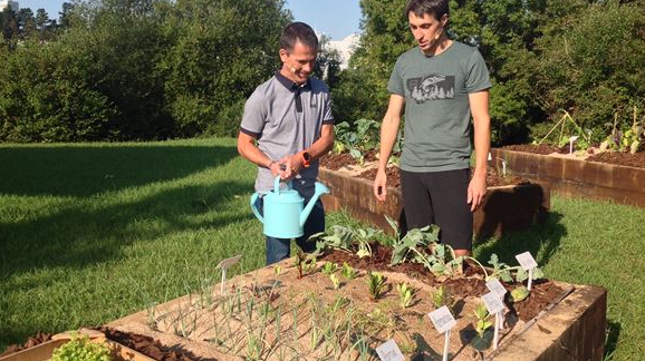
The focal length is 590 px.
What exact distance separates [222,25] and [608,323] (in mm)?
25257

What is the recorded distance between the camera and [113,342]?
196 centimetres

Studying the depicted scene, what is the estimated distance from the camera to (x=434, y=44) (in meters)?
2.80

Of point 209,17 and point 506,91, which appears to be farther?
point 209,17

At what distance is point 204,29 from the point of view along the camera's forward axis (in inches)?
987

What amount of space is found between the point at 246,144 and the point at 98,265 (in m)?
1.87

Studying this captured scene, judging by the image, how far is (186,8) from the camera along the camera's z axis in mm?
30373

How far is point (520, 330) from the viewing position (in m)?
2.23

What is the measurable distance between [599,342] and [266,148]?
1784 mm

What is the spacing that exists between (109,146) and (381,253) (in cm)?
1217

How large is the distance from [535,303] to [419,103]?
1093mm

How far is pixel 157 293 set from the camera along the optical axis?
3595 mm

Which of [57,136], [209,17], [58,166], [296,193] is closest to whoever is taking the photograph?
[296,193]

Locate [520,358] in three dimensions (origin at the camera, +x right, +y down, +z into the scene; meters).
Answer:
(0.66, 0.59, 1.95)

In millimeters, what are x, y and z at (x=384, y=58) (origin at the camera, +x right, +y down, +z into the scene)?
(2600, -5133, 24614)

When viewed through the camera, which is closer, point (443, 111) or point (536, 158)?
point (443, 111)

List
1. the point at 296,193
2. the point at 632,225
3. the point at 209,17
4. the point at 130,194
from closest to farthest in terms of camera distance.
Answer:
1. the point at 296,193
2. the point at 632,225
3. the point at 130,194
4. the point at 209,17

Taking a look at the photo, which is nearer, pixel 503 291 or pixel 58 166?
pixel 503 291

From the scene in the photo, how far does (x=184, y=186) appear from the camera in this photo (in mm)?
7600

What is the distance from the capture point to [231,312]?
2.33 m

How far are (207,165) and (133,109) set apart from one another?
13.7m

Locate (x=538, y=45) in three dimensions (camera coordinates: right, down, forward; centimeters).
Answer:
(691, -434, 1881)

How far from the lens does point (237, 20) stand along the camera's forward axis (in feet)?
89.6
